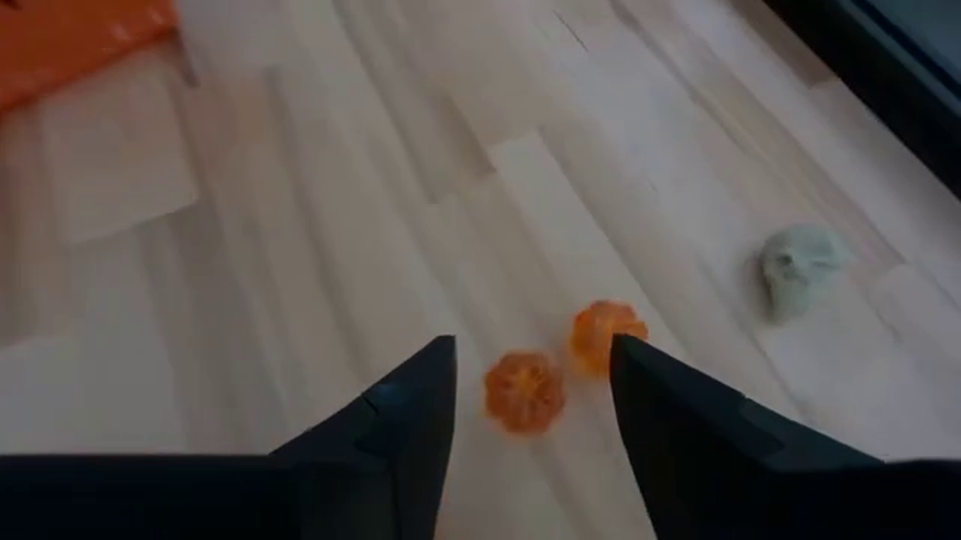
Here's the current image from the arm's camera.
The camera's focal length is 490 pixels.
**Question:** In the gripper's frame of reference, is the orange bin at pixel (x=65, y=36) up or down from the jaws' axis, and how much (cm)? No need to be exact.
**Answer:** 7 up

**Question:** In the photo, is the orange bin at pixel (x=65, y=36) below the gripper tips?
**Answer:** no

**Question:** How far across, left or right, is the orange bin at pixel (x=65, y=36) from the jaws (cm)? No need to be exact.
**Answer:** 15 left

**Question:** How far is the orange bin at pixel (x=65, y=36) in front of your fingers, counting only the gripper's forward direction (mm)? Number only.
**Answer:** 86

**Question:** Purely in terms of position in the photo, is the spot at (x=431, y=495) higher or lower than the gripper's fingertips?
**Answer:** lower

